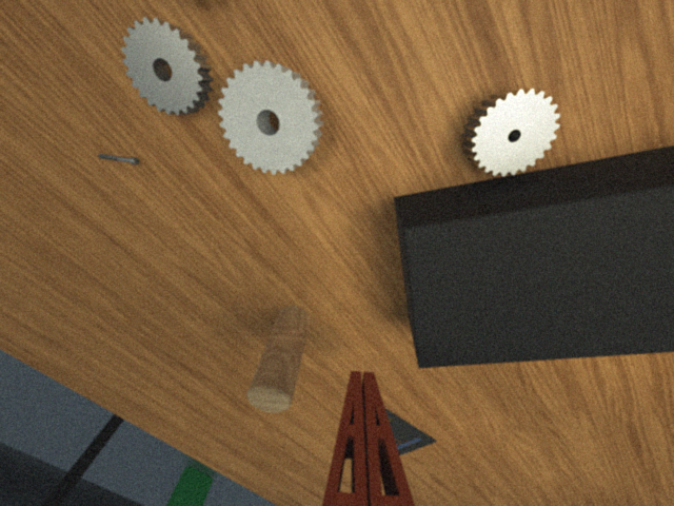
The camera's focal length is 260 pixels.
what is distance of the spot at pixel [354, 305] to the camera
approximately 201 millimetres
what is distance of the cylinder seen at [280, 362] to the camera
approximately 162 millimetres
what is distance of the spot at pixel [183, 49] to the camera
approximately 119 millimetres
what is distance of the gear seen at [255, 121] to the camera
approximately 124 millimetres
what is distance of the card seen at [408, 434] to the camera
approximately 286 millimetres
what is distance of the box seen at [542, 264] to the camera
approximately 120 millimetres
i need the depth for the bolt seen at [120, 158]
approximately 155 millimetres
